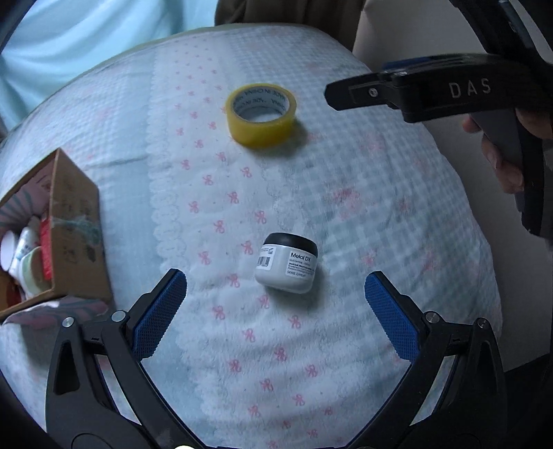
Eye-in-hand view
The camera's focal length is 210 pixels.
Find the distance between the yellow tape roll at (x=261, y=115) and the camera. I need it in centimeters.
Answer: About 28.8 cm.
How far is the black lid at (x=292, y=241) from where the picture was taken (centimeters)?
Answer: Looks like 17.8 cm.
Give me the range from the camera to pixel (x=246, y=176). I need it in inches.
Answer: 9.7 in or so.
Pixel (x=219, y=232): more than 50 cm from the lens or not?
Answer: No
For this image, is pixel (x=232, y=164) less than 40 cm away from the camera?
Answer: Yes
